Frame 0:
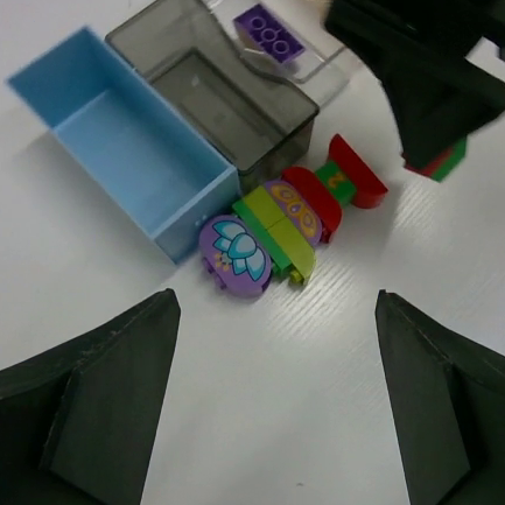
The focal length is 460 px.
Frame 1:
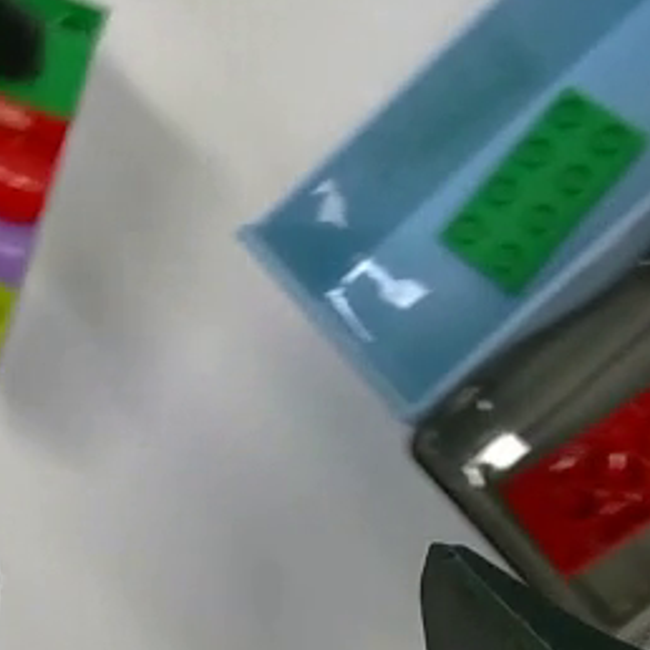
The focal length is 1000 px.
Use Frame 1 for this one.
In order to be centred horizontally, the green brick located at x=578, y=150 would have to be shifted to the left.
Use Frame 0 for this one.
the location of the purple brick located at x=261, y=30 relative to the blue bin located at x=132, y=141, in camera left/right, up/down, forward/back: 11 centimeters to the right, 10 centimeters up and 2 centimeters forward
